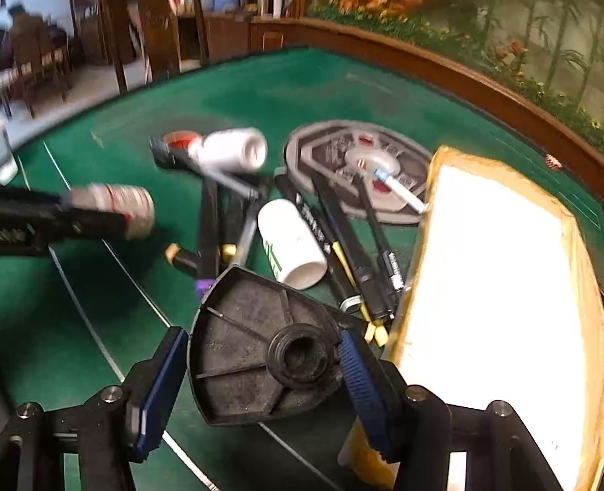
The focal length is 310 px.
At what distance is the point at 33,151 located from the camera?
29.0 centimetres

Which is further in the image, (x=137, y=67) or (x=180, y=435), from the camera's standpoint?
(x=137, y=67)

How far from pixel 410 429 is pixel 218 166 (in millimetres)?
227

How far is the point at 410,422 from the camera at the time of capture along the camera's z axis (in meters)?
0.067

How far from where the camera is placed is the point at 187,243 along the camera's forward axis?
21.6cm

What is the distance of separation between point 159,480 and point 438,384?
164 mm

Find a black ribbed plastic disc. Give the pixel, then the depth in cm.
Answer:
(266,349), 10.9 cm

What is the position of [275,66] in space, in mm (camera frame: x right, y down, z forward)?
(-42, -344, 523)

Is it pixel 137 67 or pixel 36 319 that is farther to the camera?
pixel 137 67

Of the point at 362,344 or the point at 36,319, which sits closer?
the point at 362,344

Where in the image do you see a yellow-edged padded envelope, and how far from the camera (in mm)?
[501, 311], 198 mm

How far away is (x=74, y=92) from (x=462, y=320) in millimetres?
3772

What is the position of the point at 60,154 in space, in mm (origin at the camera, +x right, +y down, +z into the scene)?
(-295, -117, 285)

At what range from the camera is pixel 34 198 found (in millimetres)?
128

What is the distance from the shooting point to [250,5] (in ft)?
4.350

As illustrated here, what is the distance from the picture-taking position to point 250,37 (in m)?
1.314

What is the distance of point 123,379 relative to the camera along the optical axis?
143mm

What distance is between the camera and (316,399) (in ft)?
0.346

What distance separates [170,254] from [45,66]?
337.0 cm
